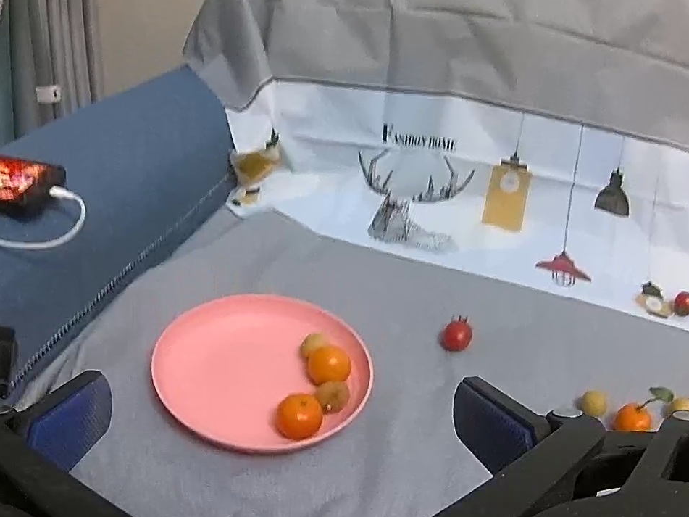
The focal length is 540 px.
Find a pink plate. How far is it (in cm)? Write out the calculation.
Position in the image: (216, 383)
Opposite edges: (151, 374), (372, 374)
Size in pixels = 372 - 151 = 221 px
Actual size ≈ 19.9 cm
Distance from the camera = focal length * actual size / size in pixels = 540 * 19.9 / 221 = 48.6 cm
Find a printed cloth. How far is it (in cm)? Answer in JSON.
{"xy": [543, 194], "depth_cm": 74.1}
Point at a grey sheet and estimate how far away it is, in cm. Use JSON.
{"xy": [361, 477], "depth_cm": 40.2}
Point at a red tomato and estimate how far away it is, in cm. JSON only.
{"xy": [456, 336], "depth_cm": 53.9}
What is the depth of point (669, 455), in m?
0.066
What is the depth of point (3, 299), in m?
0.400
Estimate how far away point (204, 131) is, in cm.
72.6
